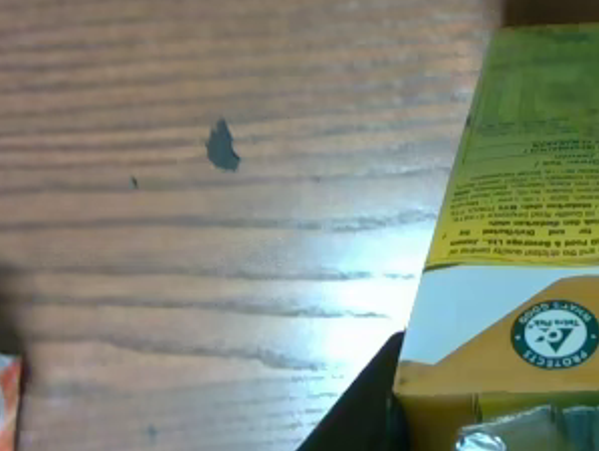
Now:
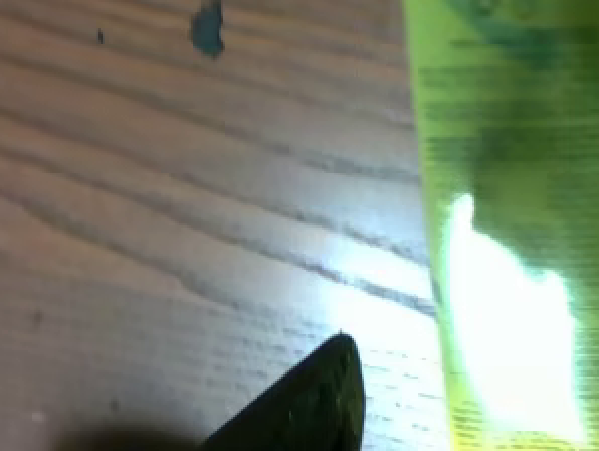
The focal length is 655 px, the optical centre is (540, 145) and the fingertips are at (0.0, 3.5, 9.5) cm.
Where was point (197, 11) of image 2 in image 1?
[208, 136]
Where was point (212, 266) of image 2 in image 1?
[283, 341]
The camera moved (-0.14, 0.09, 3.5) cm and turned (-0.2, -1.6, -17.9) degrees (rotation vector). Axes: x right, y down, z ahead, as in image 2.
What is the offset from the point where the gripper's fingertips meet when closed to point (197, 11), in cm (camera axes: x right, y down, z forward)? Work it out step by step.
In image 1: (208, 136)
Lens distortion: small
Without the rotation = (208, 136) rotated by (0.2, 1.6, 17.9) degrees = (249, 36)
Parallax in x = 249 - 197 = 52 px
Pixels from centre = 249 - 540 = -291 px
Depth = (focal length * move right - pixels from centre * move ahead) / parallax = (655 * (-0.14) - (-291) * 3.5) / 52 = (-91.7 - (-1018.5)) / 52 = 926.8 / 52 = 17.8 cm
Right of the camera = (x - centre x) * depth / focal length = (197 - 540) * 17.8 / 655 = -9.3 cm
Down from the camera = (y - centre y) * depth / focal length = (11 - 145) * 17.8 / 655 = -3.6 cm
From the fingertips = (right, down, depth) - fingertips = (-9.3, -3.6, 17.8) - (0.0, 3.5, 9.5) = (-9.3, -7.1, 8.3) cm
Would the fingertips close on that exact spot? no
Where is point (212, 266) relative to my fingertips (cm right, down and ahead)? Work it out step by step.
In image 1: (283, 341)
Lens distortion: small
Without the rotation = (283, 341) rotated by (0.2, 1.6, 17.9) degrees = (257, 252)
Parallax in x = 257 - 212 = 45 px
Pixels from centre = 257 - 540 = -283 px
Depth = (focal length * move right - pixels from centre * move ahead) / parallax = (655 * (-0.14) - (-283) * 3.5) / 45 = (-91.7 - (-990.5)) / 45 = 898.8 / 45 = 20.0 cm
Right of the camera = (x - centre x) * depth / focal length = (212 - 540) * 20.0 / 655 = -10.0 cm
Down from the camera = (y - centre y) * depth / focal length = (266 - 145) * 20.0 / 655 = 3.7 cm
From the fingertips = (right, down, depth) - fingertips = (-10.0, 3.7, 20.0) - (0.0, 3.5, 9.5) = (-10.0, 0.2, 10.5) cm
Would the fingertips close on that exact spot? no
